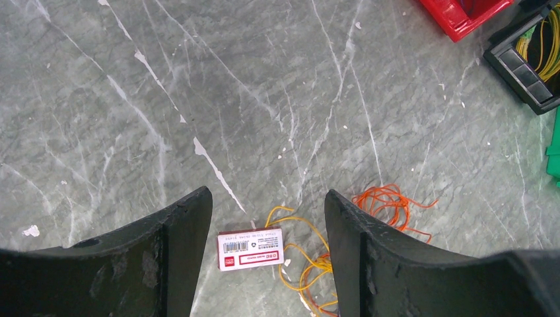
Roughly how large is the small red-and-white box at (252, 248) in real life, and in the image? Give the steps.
True size ≈ 6.9 cm
Endpoints: (218, 252), (283, 245)
Apparent size = √((283 - 218)² + (252 - 245)²) = 65 px
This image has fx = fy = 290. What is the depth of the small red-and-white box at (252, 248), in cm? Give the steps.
Depth = focal length · true size / apparent size = 290 · 6.9 / 65 = 30.8 cm
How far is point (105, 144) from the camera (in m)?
0.298
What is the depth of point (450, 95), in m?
0.400
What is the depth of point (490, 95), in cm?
41.6
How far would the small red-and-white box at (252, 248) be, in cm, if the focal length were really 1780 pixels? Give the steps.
Depth = focal length · true size / apparent size = 1780 · 6.9 / 65 = 189.0 cm
